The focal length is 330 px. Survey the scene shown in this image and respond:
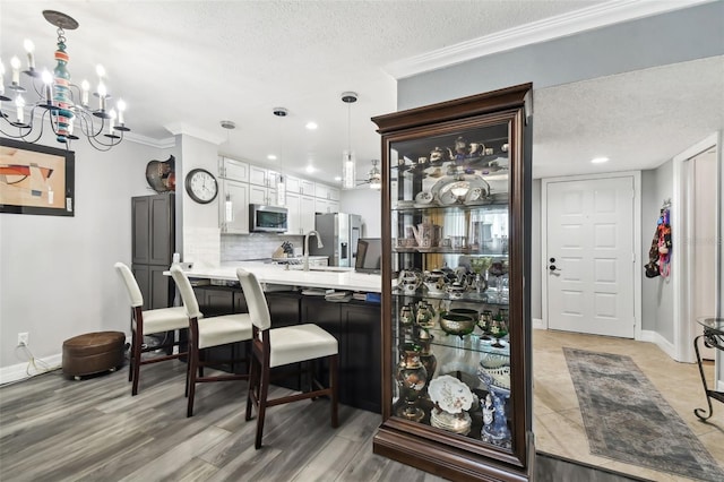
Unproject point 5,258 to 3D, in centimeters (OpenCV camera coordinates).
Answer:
(-315, 15, 288)

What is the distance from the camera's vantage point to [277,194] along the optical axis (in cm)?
337

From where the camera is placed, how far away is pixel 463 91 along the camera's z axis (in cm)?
216

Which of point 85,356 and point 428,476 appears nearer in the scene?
point 428,476

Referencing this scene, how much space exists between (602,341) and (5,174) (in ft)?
17.3

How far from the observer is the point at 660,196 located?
2.10m

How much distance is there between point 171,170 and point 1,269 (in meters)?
1.71

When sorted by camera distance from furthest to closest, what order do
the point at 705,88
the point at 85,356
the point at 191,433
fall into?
the point at 85,356 → the point at 191,433 → the point at 705,88

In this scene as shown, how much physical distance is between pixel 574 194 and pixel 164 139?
4.39 m

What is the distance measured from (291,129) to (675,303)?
3.61 meters

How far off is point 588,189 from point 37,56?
4016 mm

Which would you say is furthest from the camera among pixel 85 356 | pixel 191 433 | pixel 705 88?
pixel 85 356

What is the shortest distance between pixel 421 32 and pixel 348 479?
8.26 ft

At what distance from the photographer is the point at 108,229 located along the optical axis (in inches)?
141

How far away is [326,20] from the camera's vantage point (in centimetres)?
182

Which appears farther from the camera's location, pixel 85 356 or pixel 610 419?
pixel 85 356

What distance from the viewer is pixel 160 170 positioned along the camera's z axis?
376 centimetres

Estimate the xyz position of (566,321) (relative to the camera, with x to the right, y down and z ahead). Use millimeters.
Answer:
(1755, 695, 2803)

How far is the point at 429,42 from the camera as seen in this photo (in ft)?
6.67

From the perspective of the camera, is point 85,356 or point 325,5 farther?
point 85,356

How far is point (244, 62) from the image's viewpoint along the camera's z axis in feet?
7.43

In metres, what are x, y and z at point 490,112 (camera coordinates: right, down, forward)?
(0.66, -0.66, 1.67)

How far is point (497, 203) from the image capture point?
1.78 m
